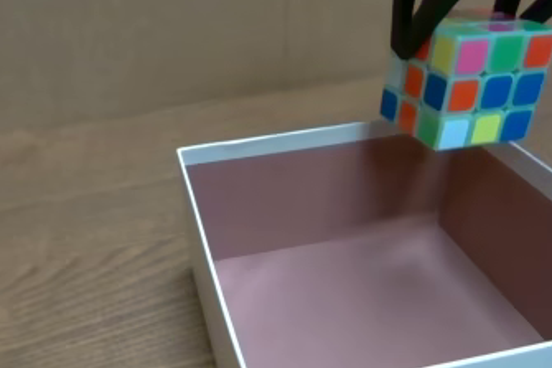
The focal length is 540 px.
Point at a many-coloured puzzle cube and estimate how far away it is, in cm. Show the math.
Position in the image: (460, 98)
Edge pixels: (393, 61), (538, 99)
Span in the image = sqrt((538 - 393)^2 + (99 - 61)^2) = 150 px
Actual span: about 7.3 cm
Depth = focal length * actual span / span in the image = 540 * 7.3 / 150 = 26.3 cm
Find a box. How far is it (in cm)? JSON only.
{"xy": [442, 301], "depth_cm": 33.5}
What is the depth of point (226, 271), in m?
0.365
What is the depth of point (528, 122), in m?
0.269
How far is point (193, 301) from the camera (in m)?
0.348
